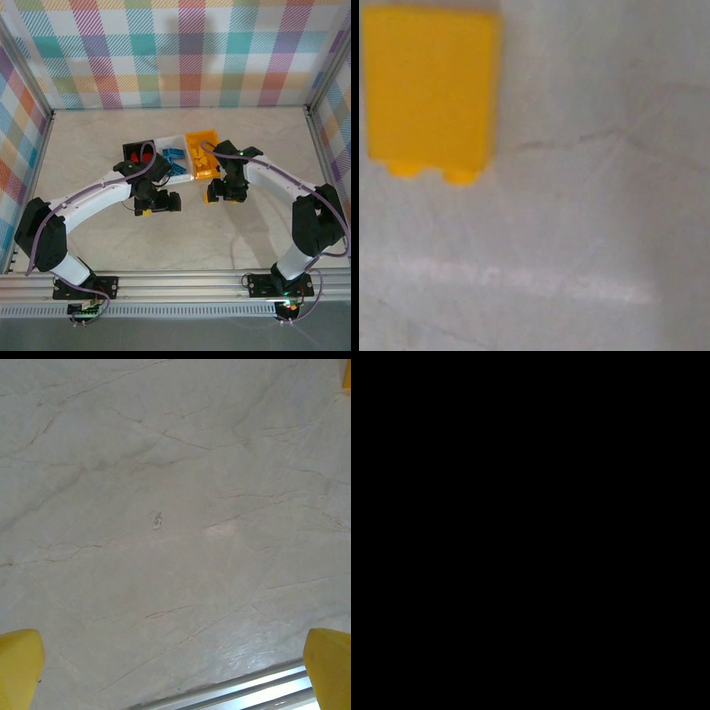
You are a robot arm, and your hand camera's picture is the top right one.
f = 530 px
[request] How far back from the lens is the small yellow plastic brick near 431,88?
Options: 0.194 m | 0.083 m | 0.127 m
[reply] 0.127 m
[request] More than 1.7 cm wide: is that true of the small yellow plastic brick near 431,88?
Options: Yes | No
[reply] Yes
